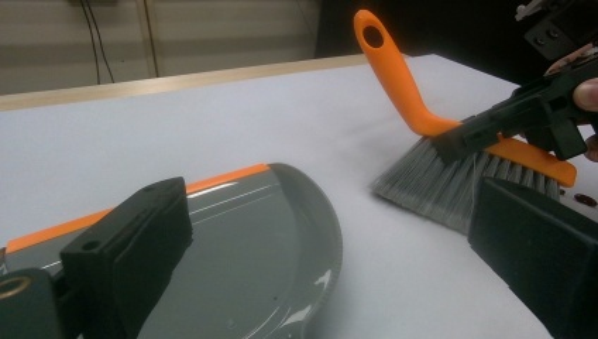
Q1. Which of the spot at (144, 71) and the spot at (550, 257) is at the front, depth-wise?
A1. The closer one is the spot at (550, 257).

Q2. Which of the spot at (270, 31) and the spot at (453, 132) is at the front, depth-wise?
A2. The closer one is the spot at (453, 132).

Q3. Which of the spot at (343, 19) and the spot at (336, 239) is at the front, depth-wise?
A3. The closer one is the spot at (336, 239).

